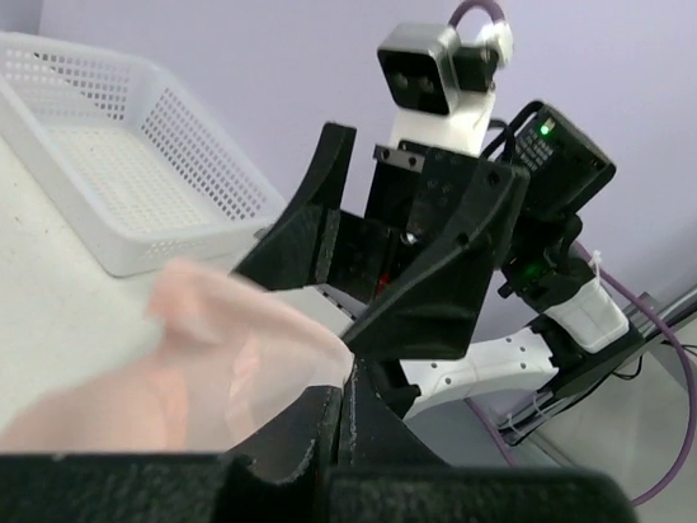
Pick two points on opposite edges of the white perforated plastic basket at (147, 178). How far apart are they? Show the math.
True span ≈ 34.9 cm
Opposite edges: (24, 34), (213, 256)
Span in the image = √((213 - 24)² + (256 - 34)²) = 292 px
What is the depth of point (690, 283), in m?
0.625
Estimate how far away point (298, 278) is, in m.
0.302
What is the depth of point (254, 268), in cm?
27.3
